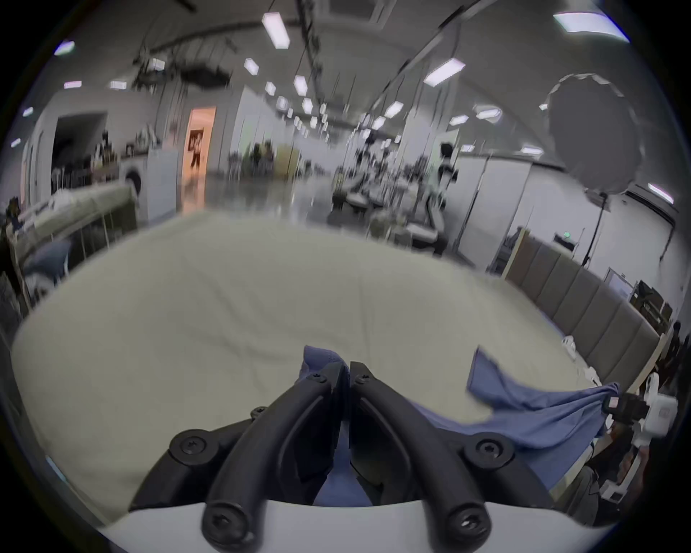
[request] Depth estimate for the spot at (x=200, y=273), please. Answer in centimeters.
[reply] The camera is 42.6 cm from the spot at (x=200, y=273).
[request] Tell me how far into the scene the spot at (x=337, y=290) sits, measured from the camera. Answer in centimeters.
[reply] 52.2 cm from the camera.
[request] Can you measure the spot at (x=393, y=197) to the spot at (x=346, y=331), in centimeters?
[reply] My estimate is 438.5 cm.
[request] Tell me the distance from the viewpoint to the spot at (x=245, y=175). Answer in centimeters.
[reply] Looks like 573.5 cm.
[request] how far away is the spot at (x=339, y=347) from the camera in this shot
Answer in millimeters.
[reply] The depth is 358 mm.
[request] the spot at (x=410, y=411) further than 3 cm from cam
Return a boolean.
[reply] True
